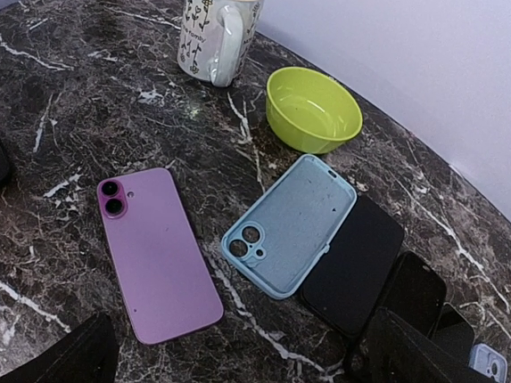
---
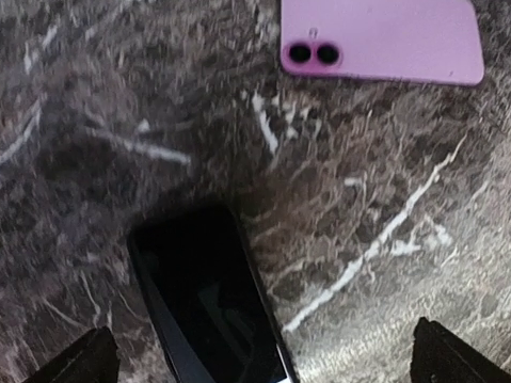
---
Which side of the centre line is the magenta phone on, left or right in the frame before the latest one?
Left.
